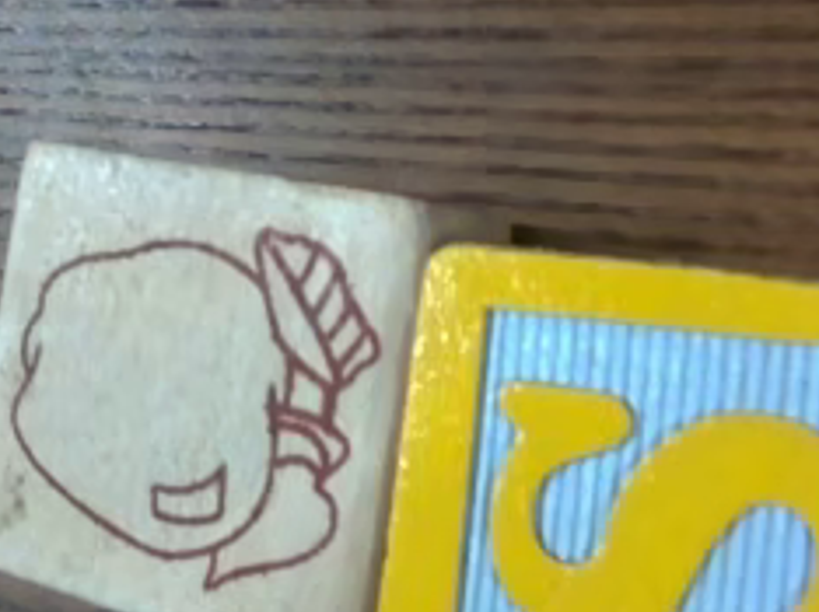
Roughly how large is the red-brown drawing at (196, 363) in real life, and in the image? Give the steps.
Real span: about 2.0 cm
Opposite edges: (150, 553), (223, 254)
Apparent span = sqrt((223 - 150)^2 + (553 - 254)^2) = 308 px
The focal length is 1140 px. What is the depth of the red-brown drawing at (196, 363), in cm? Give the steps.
Depth = focal length * real span / apparent span = 1140 * 2.0 / 308 = 7.4 cm
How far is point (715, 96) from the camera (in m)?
0.090
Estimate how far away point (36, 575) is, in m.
0.077
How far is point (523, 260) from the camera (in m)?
0.065
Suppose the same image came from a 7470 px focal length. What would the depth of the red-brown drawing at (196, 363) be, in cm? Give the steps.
Depth = focal length * real span / apparent span = 7470 * 2.0 / 308 = 48.5 cm
